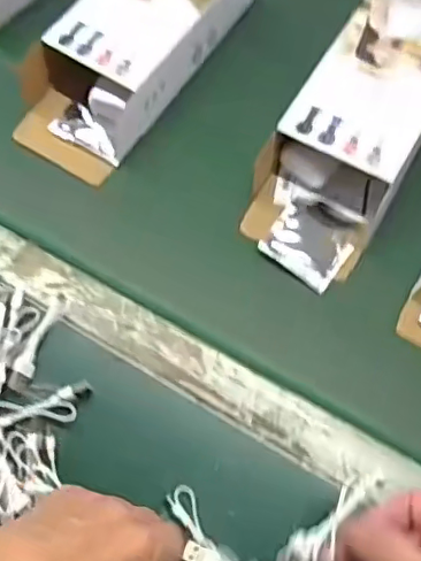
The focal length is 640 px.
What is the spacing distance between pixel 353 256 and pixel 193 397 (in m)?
0.17

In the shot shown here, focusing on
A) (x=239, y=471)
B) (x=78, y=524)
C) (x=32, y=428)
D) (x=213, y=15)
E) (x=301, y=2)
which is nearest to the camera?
(x=78, y=524)

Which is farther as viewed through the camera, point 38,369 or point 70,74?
point 70,74

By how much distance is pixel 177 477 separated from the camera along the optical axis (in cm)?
49.8

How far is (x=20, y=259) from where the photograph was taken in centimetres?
49.0

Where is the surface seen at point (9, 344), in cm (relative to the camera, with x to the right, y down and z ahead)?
(-14.4, 4.6, 44.9)

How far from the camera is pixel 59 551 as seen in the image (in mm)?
302

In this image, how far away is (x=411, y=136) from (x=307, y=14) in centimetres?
23.6

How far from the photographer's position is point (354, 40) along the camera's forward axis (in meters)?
0.55

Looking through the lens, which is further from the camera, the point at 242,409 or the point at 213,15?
the point at 213,15

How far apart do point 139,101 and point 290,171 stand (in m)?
0.14

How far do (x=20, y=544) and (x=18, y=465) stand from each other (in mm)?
129

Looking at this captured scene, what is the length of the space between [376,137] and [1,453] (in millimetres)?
359

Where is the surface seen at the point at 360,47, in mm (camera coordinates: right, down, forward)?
(120, -188, 542)

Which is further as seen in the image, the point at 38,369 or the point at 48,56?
the point at 48,56

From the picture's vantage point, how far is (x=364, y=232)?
0.52 metres

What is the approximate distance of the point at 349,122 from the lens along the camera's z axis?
1.677ft

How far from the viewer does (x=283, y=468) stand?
490mm

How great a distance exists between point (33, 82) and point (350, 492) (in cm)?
41.5

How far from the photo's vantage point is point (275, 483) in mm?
490

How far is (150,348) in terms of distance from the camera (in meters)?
0.47

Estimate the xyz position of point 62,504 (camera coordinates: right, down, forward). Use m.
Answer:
(-0.079, 0.121, 0.335)

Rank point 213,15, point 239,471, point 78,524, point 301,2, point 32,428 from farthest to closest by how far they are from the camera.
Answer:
point 301,2 > point 213,15 > point 239,471 > point 32,428 > point 78,524
